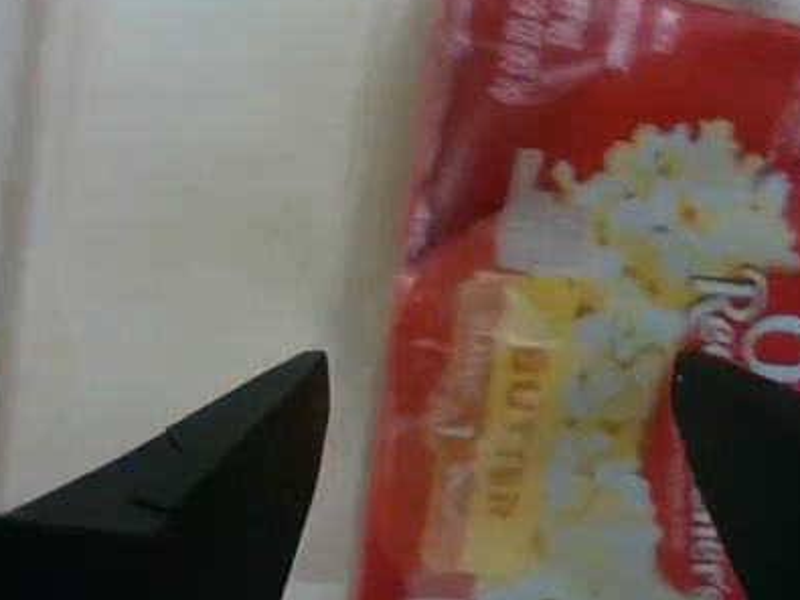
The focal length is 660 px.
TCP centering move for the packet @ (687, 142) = right by 3 cm, up by 4 cm
